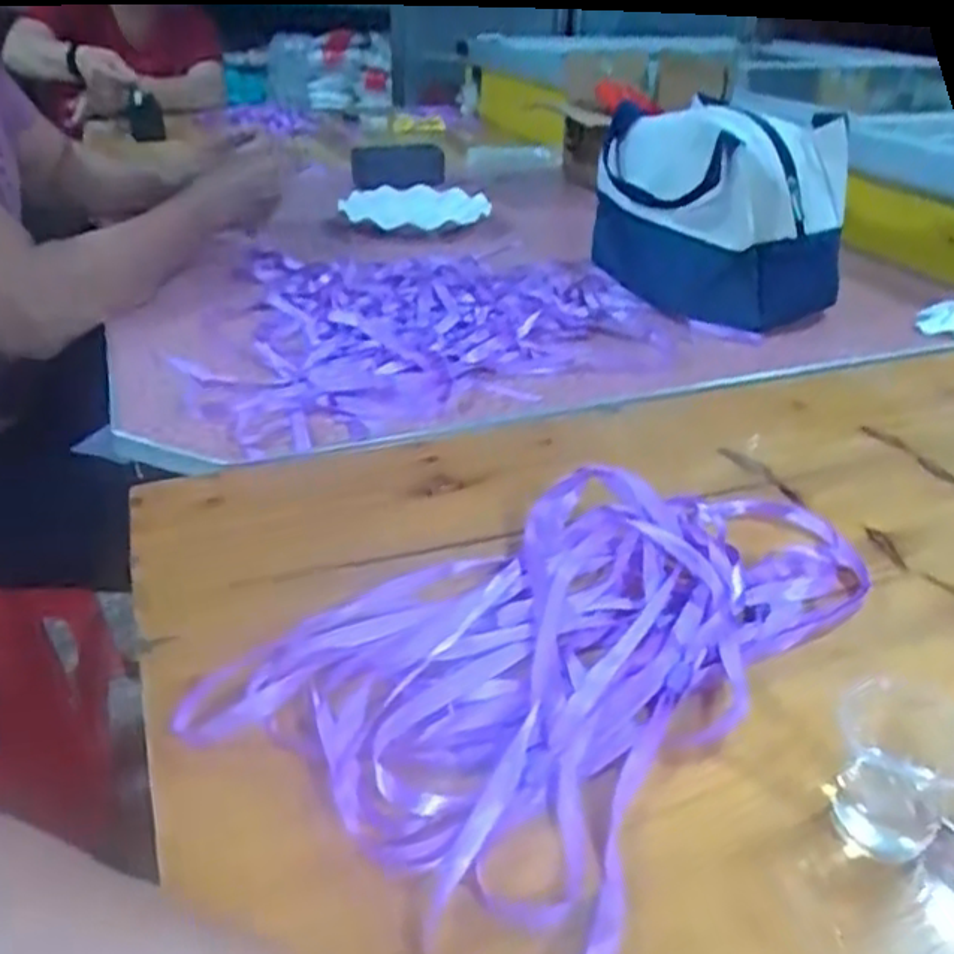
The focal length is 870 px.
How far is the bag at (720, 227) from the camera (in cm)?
80.3
